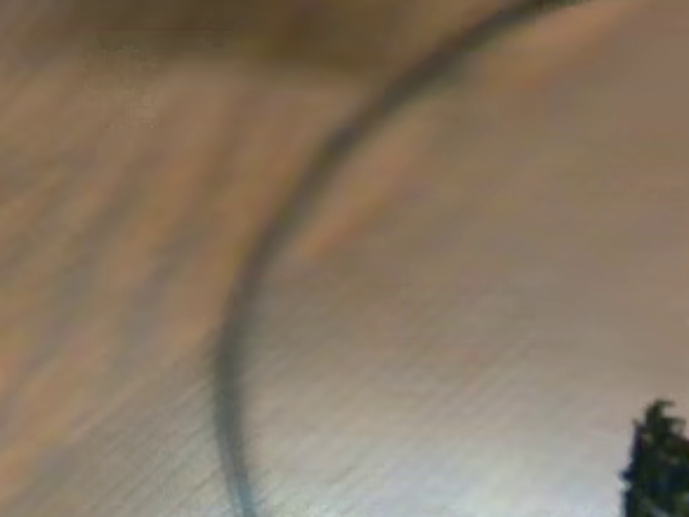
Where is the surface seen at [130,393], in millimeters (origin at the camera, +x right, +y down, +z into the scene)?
(-61, 38, 212)

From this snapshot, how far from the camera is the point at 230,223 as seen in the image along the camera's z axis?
0.683 feet

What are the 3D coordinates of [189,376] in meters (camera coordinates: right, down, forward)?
(-0.044, 0.033, 0.211)

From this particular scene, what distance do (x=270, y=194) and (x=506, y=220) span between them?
0.062 meters

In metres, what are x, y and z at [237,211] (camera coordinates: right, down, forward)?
(-0.030, -0.013, 0.208)

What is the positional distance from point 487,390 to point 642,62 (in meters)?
0.093

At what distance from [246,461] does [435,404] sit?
0.177 ft

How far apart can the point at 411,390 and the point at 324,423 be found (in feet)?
0.083

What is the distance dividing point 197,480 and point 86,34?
0.129 metres

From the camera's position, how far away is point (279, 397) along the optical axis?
0.212 meters

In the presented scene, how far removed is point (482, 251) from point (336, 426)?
61 mm

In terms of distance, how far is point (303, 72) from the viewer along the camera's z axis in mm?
205

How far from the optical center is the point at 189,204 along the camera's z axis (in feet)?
0.682

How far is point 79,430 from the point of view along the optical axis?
21.3cm

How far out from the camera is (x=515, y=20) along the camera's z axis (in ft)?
0.671

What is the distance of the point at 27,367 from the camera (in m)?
0.211

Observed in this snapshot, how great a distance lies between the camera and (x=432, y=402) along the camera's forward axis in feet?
0.695

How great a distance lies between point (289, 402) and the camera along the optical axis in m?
0.212
